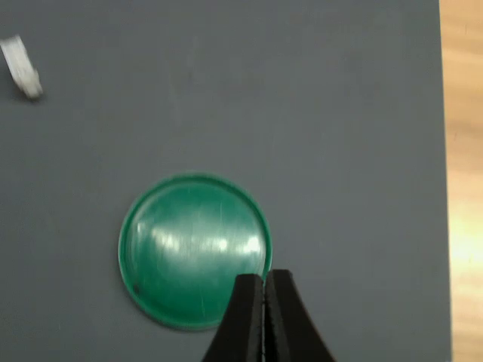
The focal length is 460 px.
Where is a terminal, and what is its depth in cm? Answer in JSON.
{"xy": [20, 69], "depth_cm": 26.7}
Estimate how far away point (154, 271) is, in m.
0.259
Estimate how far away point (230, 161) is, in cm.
28.9
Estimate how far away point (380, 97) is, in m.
0.316
